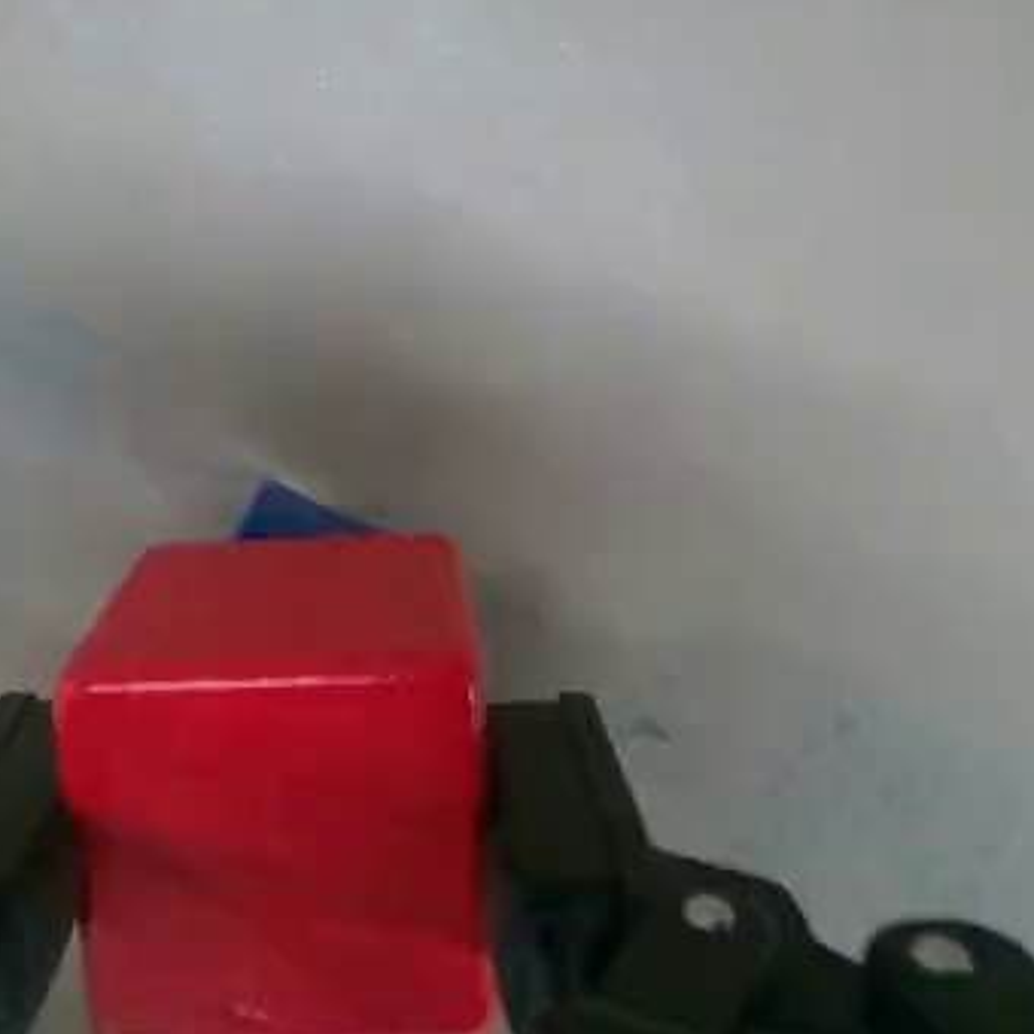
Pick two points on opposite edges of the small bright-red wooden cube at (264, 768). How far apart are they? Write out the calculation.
Real size ≈ 4.3 cm
Edge pixels: (58, 775), (483, 761)
Size in the image = √((483 − 58)² + (775 − 761)²) = 425 px
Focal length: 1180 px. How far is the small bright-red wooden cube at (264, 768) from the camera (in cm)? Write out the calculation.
Distance = focal length × real size / size in the image = 1180 × 4.3 / 425 = 11.9 cm
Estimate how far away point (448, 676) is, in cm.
11.8
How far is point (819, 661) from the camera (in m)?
0.239
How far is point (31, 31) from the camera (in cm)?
22.5
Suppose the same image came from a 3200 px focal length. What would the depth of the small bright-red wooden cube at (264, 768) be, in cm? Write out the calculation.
Distance = focal length × real size / size in the image = 3200 × 4.3 / 425 = 32.4 cm
